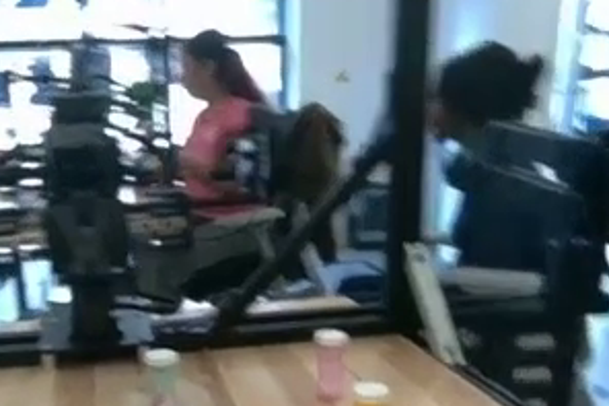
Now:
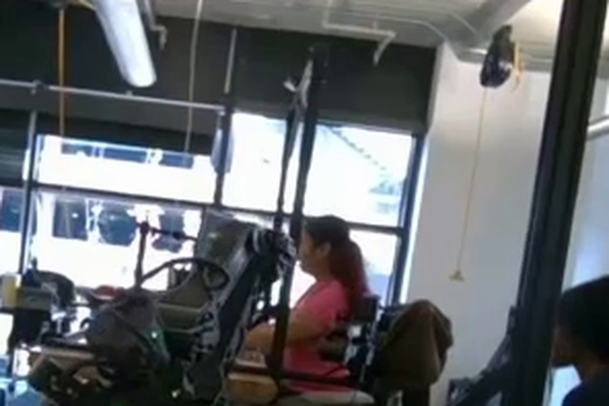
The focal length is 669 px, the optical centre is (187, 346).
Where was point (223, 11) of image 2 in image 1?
out of view
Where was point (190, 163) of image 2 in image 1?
[45, 0]
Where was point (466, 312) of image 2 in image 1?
[357, 114]
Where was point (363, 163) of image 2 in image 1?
out of view
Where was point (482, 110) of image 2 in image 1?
out of view
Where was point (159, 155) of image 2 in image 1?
out of view
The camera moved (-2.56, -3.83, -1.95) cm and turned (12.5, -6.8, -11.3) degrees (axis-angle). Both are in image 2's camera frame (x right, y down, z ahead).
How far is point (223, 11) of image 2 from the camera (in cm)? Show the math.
Match in image 1: out of view, so can't triangulate
Depth ≈ 400.0 cm
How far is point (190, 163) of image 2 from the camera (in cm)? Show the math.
Match in image 1: (45, 0)
Lens distortion: small
Corrected for the turn = (45, 0) rotated by (-12.5, 6.8, 11.3) degrees = (184, 160)
Disparity in x = 184 − 190 = -6 px, too small to triangulate
Depth ≈ 410.6 cm
